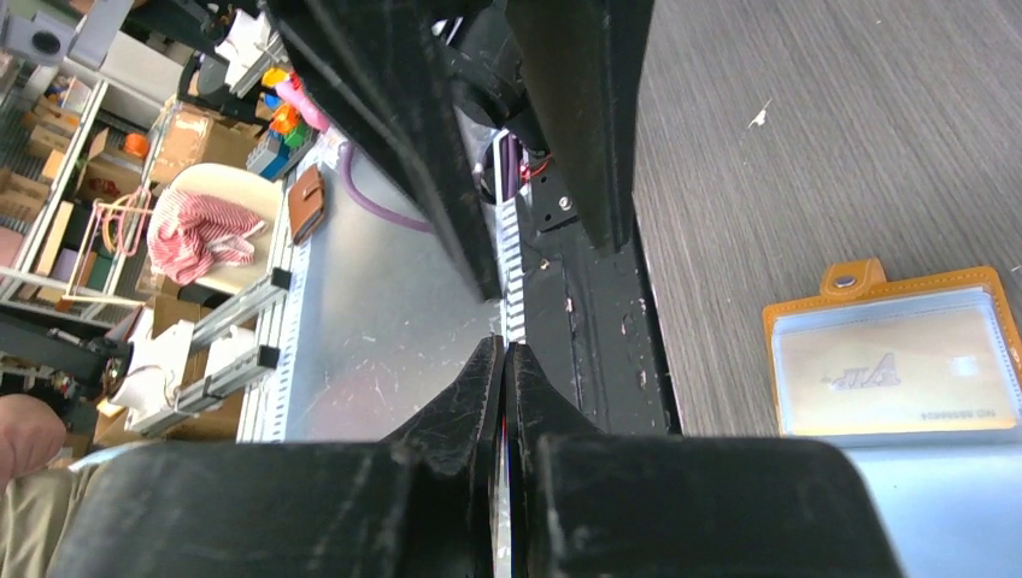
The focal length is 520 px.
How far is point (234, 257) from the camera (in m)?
1.520
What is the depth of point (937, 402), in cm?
23.3
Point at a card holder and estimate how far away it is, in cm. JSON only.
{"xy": [896, 366], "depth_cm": 24.8}
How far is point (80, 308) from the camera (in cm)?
322.8
